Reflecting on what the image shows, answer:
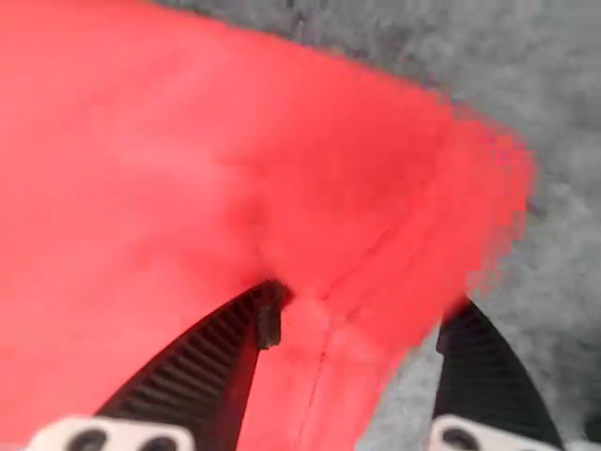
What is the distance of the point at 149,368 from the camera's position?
91mm

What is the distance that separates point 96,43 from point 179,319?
89 millimetres

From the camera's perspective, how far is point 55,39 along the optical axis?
3.69 inches

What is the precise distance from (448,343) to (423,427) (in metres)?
0.107

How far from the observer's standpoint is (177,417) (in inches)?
3.16

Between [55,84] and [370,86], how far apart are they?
0.245 ft

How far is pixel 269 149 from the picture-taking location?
0.109m

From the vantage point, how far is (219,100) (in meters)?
0.102

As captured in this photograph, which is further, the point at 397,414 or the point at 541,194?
the point at 397,414

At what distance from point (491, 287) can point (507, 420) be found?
68mm

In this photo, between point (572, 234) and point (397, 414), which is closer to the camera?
point (572, 234)

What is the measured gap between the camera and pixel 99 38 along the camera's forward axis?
9.4cm

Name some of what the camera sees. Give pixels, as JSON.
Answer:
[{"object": "red shirt", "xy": [142, 169]}]

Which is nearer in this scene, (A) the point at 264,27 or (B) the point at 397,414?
(A) the point at 264,27

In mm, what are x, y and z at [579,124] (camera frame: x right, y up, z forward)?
(70, 26, 109)

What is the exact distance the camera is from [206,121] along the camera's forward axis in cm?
10.6

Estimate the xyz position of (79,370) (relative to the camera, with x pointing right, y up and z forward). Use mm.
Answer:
(-84, -53, 155)

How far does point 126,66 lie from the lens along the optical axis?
0.322ft
